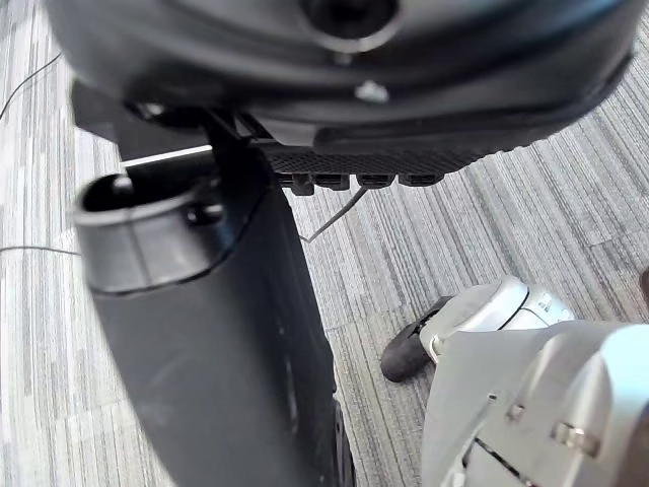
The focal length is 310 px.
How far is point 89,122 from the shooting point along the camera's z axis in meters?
0.048

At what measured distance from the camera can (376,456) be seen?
57.5cm

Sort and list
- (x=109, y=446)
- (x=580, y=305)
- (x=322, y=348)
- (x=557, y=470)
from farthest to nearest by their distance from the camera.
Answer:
(x=109, y=446), (x=580, y=305), (x=557, y=470), (x=322, y=348)

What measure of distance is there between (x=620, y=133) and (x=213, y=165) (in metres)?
0.738

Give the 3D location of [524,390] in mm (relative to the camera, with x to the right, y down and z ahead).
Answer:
(85, 62, 133)

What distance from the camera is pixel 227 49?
0.129ft

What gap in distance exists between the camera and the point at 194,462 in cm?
4.9

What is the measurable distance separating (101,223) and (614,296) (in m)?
0.681

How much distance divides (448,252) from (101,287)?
23.66 inches

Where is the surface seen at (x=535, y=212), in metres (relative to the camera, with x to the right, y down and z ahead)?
(0.372, -0.067, 0.547)

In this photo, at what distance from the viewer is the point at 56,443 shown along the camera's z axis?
2.491 ft

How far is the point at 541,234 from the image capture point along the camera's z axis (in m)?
0.540

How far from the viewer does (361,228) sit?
64.5 cm

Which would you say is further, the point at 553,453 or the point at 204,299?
the point at 553,453

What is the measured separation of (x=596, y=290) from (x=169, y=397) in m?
0.659

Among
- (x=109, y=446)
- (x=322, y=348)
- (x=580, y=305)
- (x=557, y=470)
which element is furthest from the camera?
(x=109, y=446)

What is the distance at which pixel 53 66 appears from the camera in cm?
108.9

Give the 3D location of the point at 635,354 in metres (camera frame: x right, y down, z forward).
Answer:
(0.106, 0.037, 0.103)

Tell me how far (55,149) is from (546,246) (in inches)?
55.36

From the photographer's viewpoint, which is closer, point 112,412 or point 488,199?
point 488,199

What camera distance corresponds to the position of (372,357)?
1.974 ft

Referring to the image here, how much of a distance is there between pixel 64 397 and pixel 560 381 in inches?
42.52

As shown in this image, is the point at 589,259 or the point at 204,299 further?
the point at 589,259
